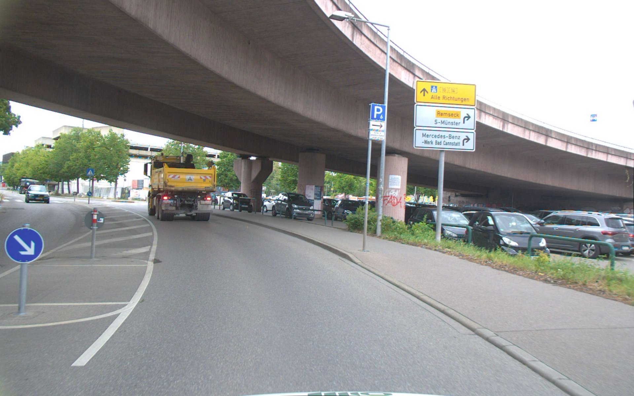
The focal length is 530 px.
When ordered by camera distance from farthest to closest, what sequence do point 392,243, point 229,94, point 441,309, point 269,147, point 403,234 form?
point 269,147, point 229,94, point 403,234, point 392,243, point 441,309

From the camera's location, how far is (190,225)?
23662 millimetres

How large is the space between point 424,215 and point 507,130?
21481 millimetres

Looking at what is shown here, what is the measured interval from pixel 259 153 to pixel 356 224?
88.6 ft

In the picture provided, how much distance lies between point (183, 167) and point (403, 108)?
13544 millimetres

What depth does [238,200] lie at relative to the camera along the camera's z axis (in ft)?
135

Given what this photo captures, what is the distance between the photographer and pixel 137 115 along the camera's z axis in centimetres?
3668

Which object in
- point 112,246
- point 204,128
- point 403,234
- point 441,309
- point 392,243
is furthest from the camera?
point 204,128

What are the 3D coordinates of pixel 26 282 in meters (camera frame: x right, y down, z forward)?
(-4.89, 1.38, 8.82)

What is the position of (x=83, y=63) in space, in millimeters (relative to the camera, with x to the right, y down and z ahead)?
(-9699, -5084, 21684)

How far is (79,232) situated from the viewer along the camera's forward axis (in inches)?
742

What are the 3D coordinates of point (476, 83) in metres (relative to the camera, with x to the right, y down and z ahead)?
(4.86, -3.33, 16.80)

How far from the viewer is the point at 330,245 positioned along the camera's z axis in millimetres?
14904

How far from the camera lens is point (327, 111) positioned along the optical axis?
93.6ft

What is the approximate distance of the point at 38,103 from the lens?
3142 centimetres

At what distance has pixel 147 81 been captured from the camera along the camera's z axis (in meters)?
23.4

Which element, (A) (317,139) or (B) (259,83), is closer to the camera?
(B) (259,83)

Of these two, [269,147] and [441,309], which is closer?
[441,309]

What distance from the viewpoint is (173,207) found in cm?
2622

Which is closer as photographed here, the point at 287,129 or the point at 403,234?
the point at 403,234

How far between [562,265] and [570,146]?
3486cm

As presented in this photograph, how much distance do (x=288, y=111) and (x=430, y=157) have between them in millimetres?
15031

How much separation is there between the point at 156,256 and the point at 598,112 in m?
41.7
